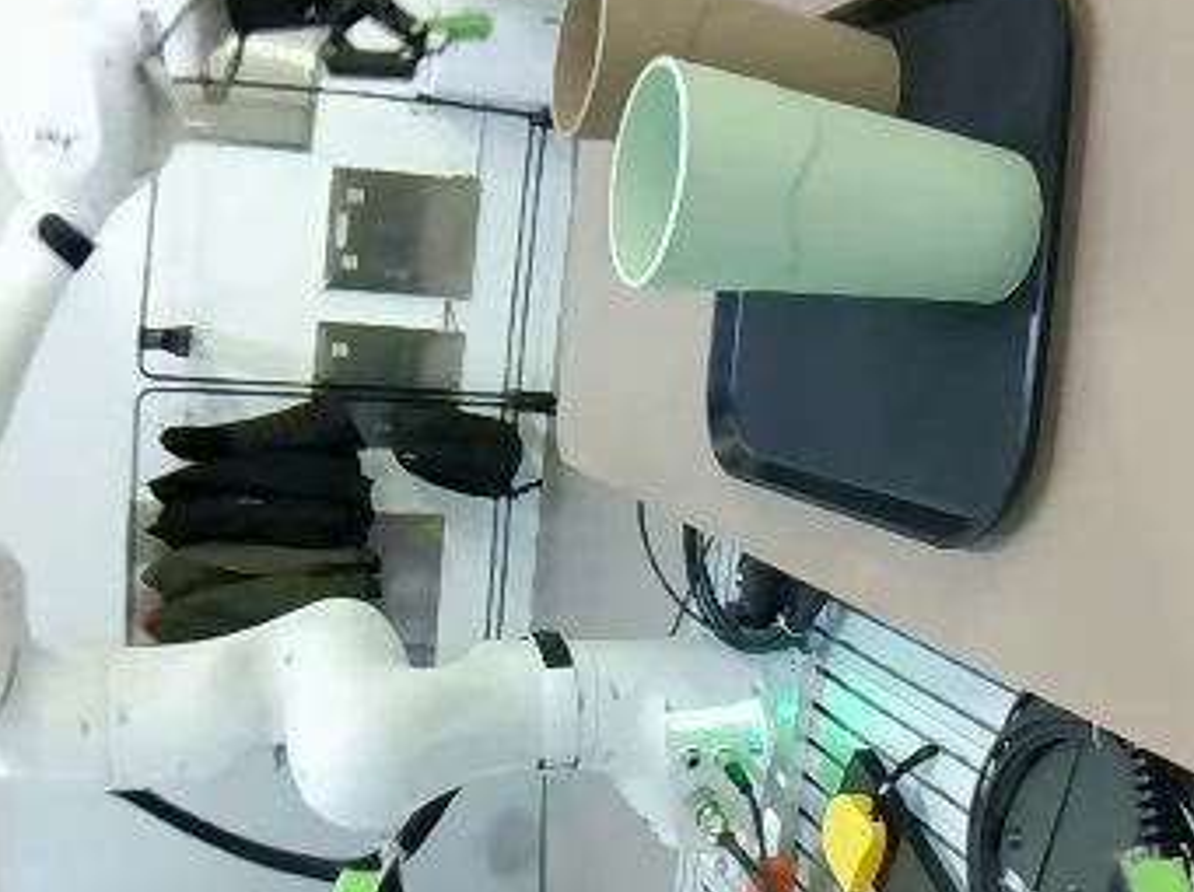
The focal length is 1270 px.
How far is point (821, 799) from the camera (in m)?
0.956
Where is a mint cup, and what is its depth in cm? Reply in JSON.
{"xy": [758, 187], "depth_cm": 43.5}
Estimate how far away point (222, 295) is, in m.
4.023
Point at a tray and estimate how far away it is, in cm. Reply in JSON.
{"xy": [887, 414], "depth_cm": 61.0}
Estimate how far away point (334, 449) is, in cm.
399.0
